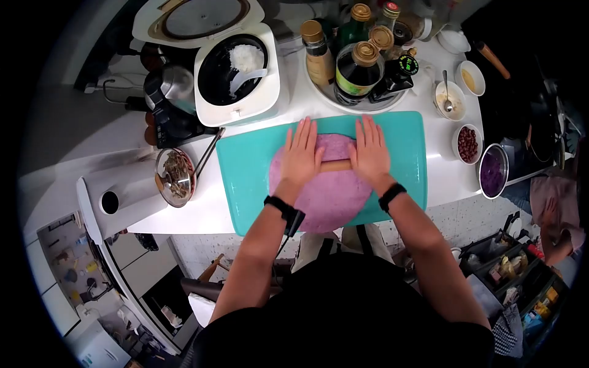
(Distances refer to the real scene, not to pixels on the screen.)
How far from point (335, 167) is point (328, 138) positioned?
7.9cm

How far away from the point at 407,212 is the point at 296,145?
0.974ft

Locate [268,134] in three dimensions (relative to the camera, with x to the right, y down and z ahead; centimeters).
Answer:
(-10.3, -13.6, 50.5)

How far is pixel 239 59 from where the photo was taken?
14.71 inches

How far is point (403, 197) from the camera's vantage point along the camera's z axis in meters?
0.37

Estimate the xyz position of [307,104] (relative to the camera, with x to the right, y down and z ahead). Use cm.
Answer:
(0.7, -21.3, 47.6)

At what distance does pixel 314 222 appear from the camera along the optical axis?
1.703ft

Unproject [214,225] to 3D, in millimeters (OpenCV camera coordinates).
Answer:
(-917, 420, 1724)

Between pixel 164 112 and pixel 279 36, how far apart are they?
0.39 m

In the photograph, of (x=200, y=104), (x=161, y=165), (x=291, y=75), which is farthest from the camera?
(x=161, y=165)

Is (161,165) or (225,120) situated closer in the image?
(225,120)

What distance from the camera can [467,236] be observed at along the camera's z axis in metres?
1.43

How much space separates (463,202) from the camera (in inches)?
51.32

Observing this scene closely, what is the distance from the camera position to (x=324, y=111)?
18.78 inches

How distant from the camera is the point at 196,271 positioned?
188.4 cm

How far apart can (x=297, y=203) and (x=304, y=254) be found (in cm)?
26.9

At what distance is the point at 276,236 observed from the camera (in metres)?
0.36

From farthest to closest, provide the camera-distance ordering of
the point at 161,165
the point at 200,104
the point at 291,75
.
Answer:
1. the point at 161,165
2. the point at 291,75
3. the point at 200,104

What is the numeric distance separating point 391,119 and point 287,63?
31.7 cm

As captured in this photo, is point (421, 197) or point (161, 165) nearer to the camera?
point (421, 197)

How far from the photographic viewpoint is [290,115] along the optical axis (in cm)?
48.3

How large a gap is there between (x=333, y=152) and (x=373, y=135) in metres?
0.12
